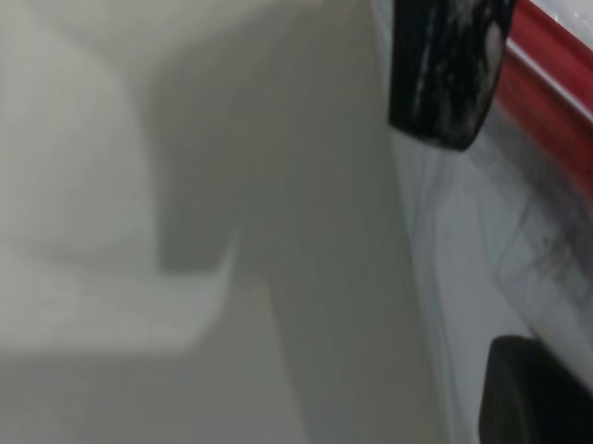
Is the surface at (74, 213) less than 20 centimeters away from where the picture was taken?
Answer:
no
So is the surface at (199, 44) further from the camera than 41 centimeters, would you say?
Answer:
no
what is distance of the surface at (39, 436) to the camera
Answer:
I'd estimate 23.4 centimeters.
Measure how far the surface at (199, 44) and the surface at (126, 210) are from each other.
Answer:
I'd say 7.4 centimeters.
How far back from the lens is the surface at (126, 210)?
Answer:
26.0 centimeters or so.
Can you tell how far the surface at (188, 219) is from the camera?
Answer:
Depth: 26.6 centimeters.
